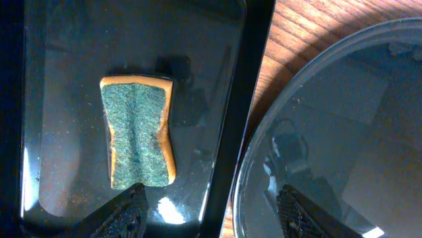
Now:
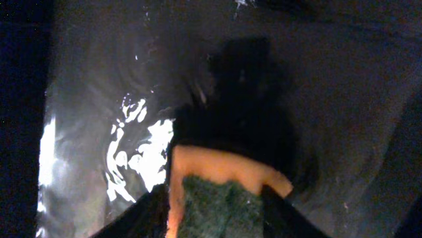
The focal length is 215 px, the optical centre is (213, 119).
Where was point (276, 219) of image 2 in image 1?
on the gripper
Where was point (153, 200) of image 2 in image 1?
on the gripper
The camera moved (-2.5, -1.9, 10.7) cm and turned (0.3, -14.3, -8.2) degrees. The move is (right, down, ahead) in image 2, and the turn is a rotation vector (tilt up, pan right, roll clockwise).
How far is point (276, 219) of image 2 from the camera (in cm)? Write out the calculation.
In image 1: it moves with the camera, so can't triangulate
Estimated depth ≈ 7.0 cm
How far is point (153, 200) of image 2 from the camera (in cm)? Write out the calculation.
In image 1: it moves with the camera, so can't triangulate
Estimated depth ≈ 7.6 cm
